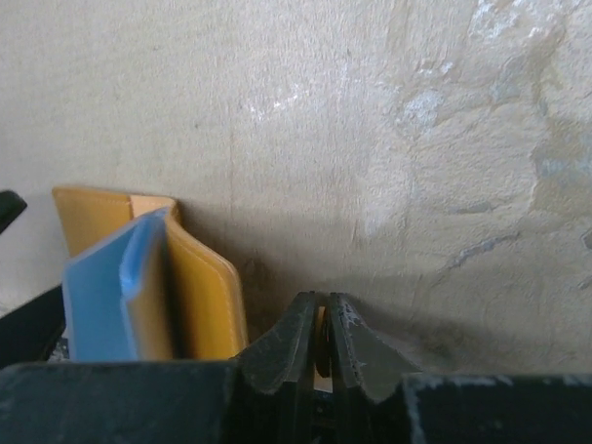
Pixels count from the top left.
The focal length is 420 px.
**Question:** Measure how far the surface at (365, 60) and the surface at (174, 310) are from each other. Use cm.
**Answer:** 10.4 centimeters

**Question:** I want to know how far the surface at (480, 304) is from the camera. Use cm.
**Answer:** 12.4 centimeters

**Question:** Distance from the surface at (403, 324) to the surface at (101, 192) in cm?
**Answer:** 14.4 centimeters

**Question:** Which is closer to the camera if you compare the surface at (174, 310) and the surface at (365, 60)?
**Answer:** the surface at (365, 60)

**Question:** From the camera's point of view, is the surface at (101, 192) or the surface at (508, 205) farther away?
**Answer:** the surface at (101, 192)

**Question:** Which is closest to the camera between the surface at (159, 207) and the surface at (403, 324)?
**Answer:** the surface at (403, 324)

